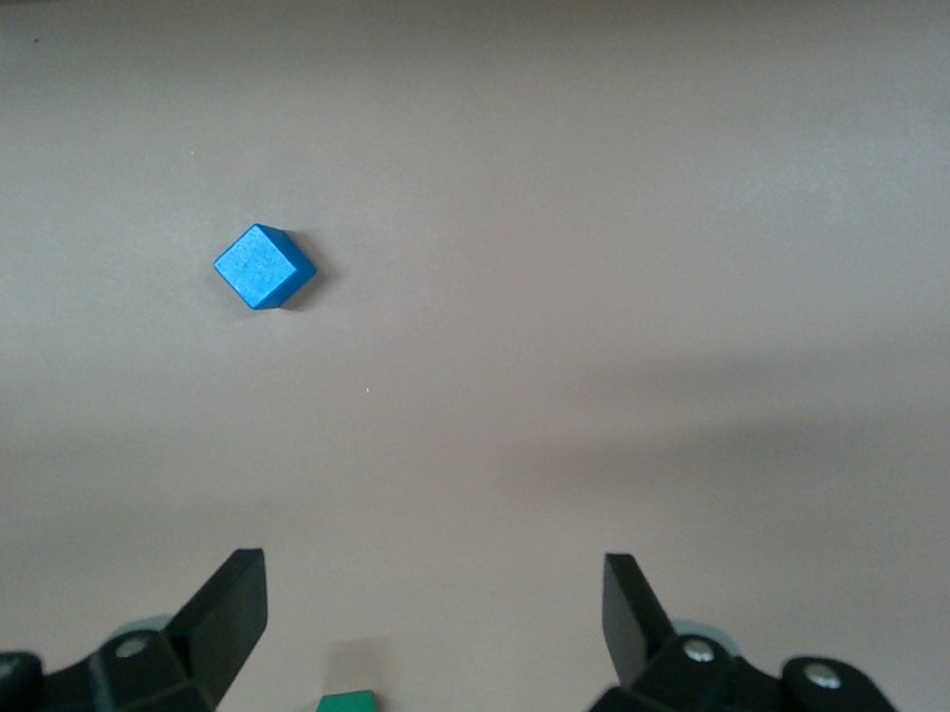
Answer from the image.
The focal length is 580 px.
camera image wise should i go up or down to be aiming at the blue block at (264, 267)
up
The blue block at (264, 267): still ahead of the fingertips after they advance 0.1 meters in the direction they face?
yes
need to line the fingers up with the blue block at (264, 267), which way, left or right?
left
